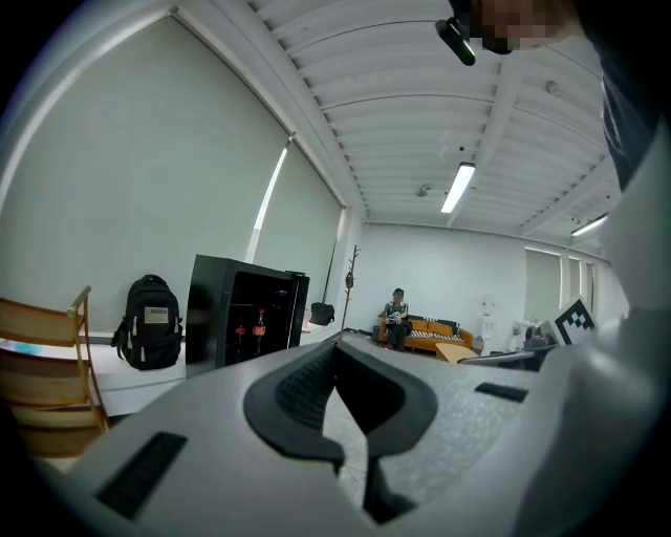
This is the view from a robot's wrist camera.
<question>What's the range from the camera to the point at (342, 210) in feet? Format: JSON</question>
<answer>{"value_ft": 9.9}</answer>
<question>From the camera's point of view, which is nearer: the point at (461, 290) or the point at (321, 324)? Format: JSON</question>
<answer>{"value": "point at (321, 324)"}</answer>
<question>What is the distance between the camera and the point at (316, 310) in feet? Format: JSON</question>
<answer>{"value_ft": 7.8}</answer>
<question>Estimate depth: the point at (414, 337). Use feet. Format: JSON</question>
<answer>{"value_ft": 8.2}</answer>
